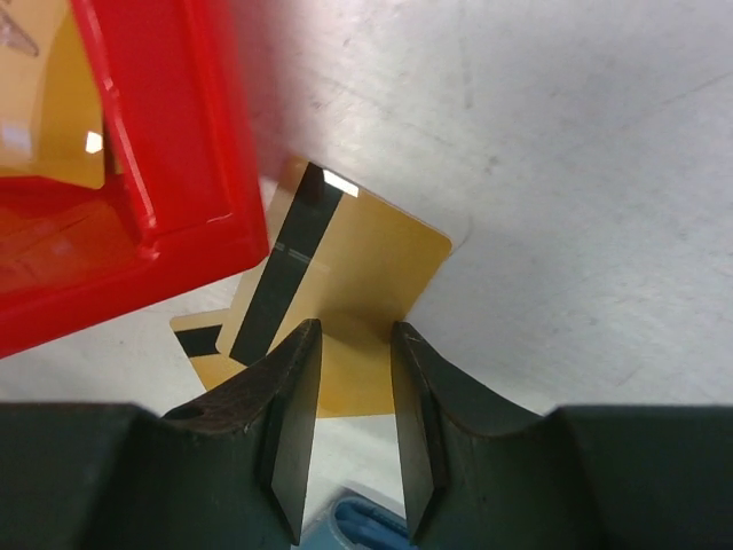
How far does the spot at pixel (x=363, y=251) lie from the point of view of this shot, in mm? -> ~138 millimeters.
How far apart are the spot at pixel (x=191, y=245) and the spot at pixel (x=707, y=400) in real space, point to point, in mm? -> ~153 millimeters.
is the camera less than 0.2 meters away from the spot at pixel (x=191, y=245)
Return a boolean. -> True
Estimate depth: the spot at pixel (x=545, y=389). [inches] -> ~5.8 inches.
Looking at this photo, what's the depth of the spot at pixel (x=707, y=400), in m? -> ~0.135 meters.
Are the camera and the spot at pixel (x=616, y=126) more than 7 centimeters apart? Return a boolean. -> True
